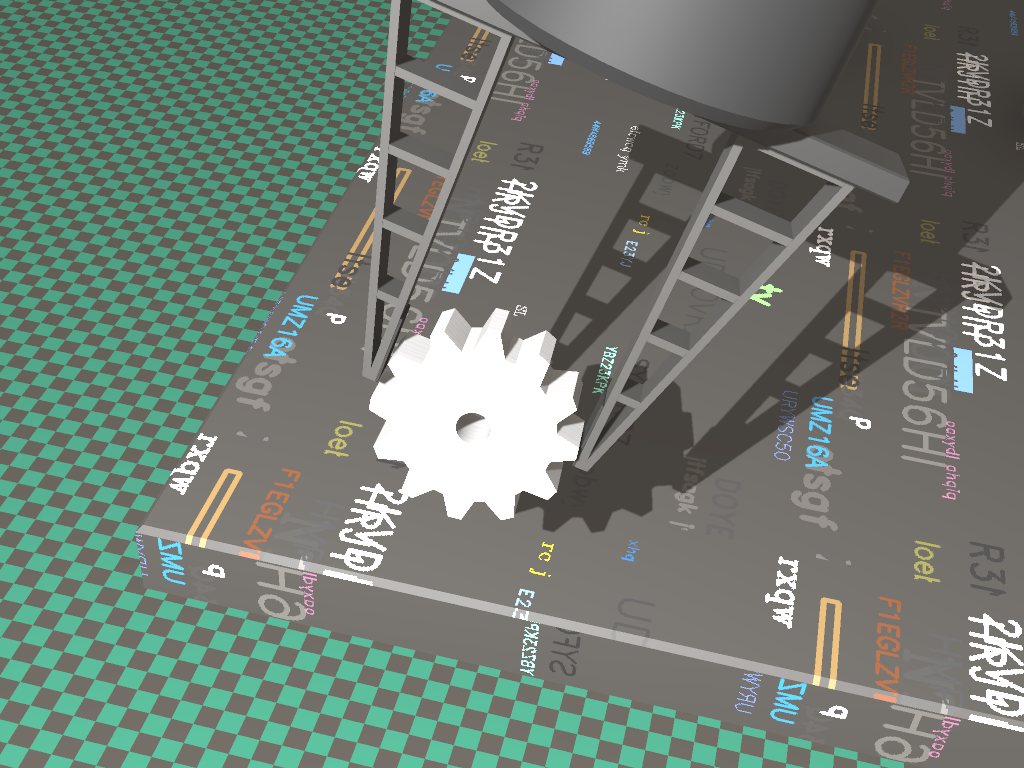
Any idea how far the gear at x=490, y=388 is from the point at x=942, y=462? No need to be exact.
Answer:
215 mm
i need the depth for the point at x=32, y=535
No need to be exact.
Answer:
1690 mm
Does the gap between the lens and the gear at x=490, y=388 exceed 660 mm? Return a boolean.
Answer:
False
